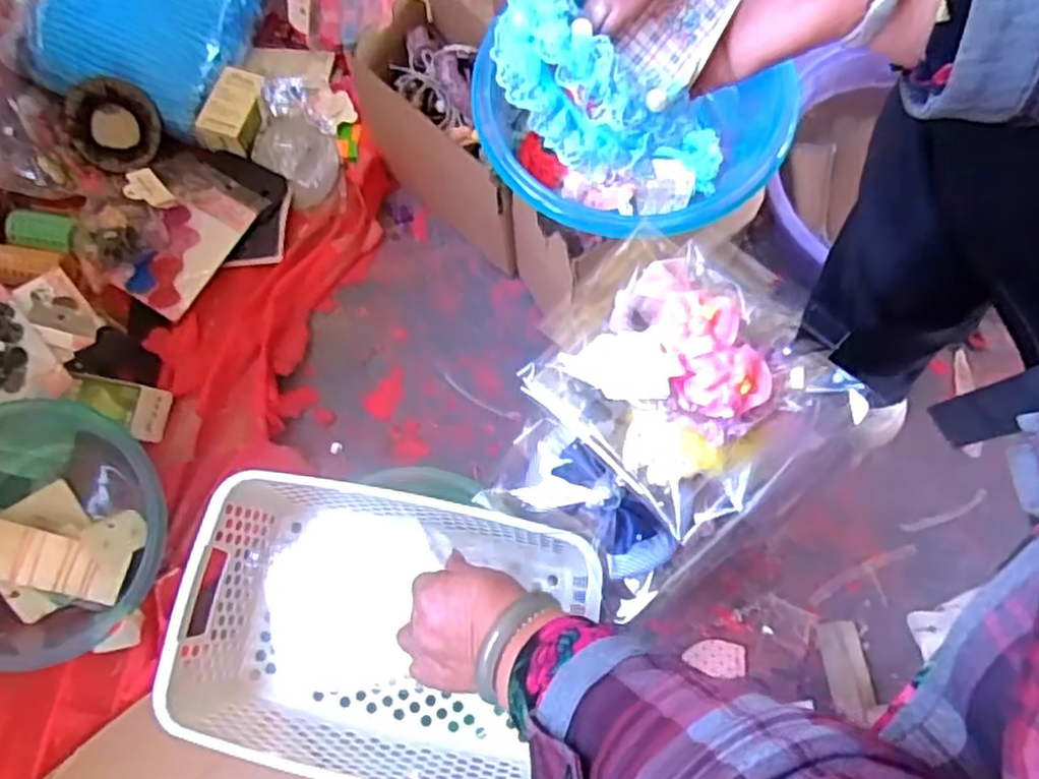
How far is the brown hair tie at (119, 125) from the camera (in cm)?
78.4
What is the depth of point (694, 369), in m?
0.428
